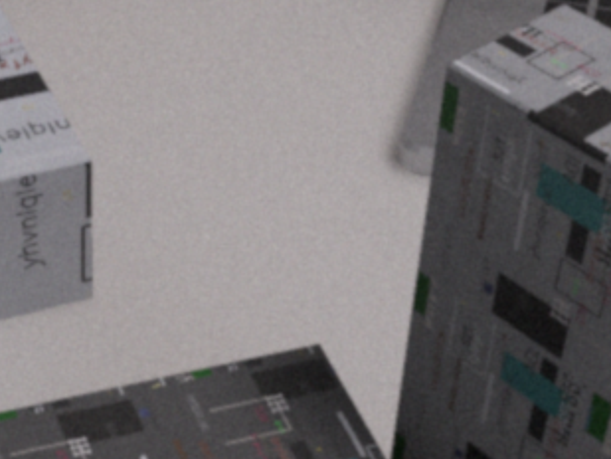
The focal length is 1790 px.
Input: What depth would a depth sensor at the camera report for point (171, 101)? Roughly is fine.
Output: The camera is 26in from point (171, 101).
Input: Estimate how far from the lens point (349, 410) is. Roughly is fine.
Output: Maybe 18in.
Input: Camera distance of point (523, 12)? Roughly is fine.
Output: About 28in.
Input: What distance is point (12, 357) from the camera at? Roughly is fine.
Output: About 22in from the camera.
